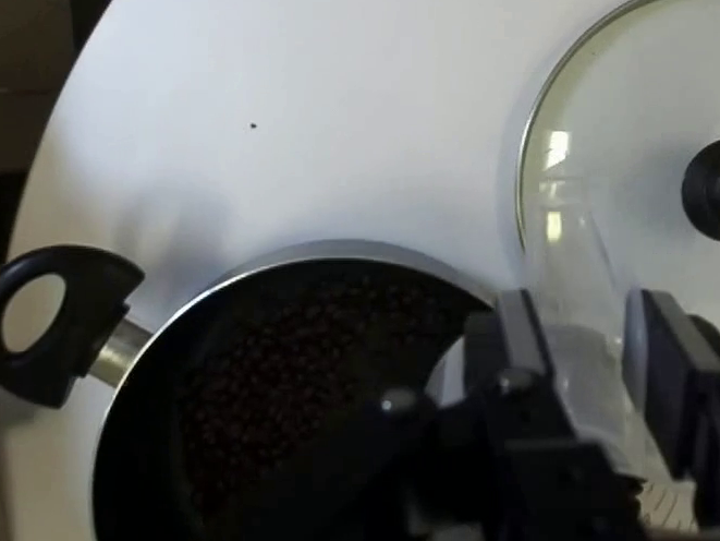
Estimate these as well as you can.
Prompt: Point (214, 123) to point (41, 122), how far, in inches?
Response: ~37.1 inches

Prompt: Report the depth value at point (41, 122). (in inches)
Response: ~51.7 inches

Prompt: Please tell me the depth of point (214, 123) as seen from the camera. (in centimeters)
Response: ~48.1 centimeters

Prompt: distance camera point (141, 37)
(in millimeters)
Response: ~475 millimeters

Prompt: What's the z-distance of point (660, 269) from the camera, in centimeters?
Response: ~48.0 centimeters

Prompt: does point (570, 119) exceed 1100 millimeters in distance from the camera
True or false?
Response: false

